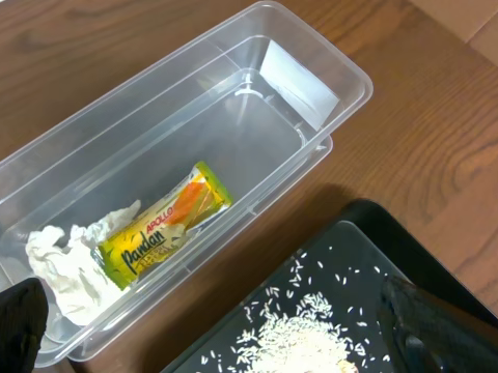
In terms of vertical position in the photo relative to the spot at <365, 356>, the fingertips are further up.
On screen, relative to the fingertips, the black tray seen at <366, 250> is higher.
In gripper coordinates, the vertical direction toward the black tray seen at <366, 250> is down.
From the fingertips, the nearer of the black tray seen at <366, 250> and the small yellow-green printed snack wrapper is the small yellow-green printed snack wrapper.
